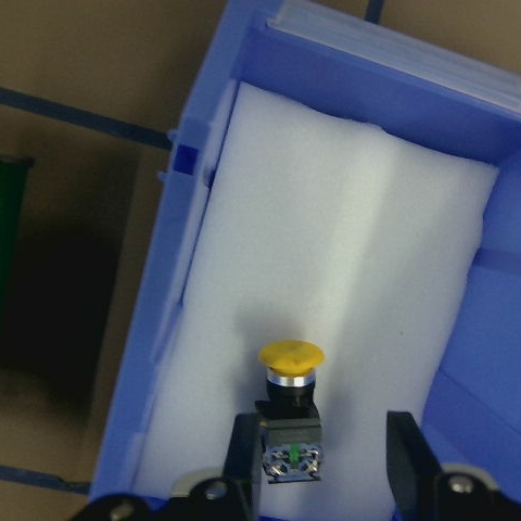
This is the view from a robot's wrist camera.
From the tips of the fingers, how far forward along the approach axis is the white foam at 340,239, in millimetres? 164
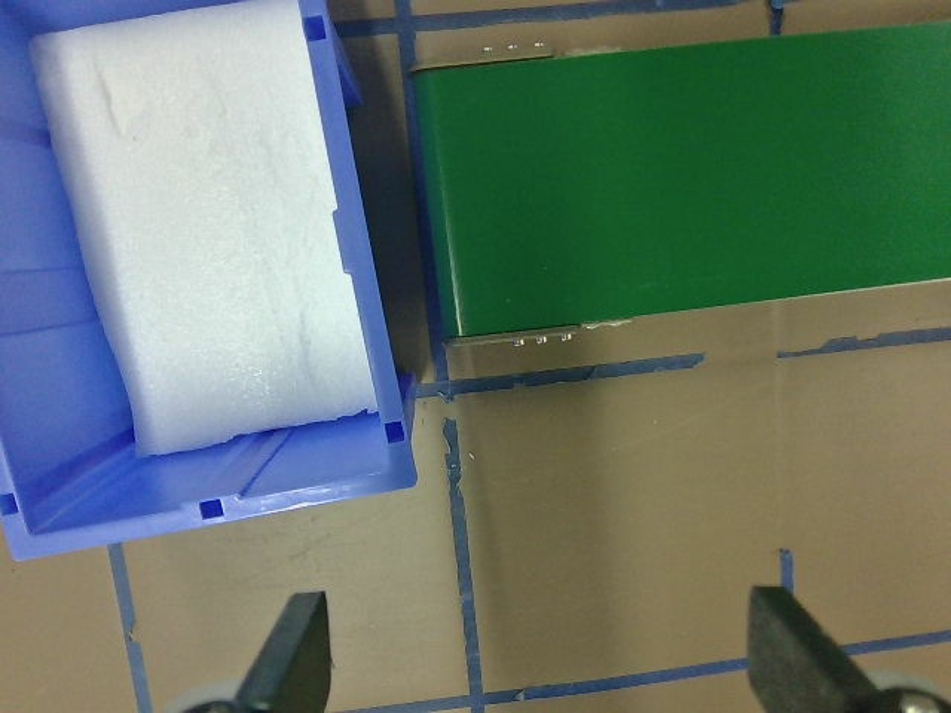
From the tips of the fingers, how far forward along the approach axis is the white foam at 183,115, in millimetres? 271
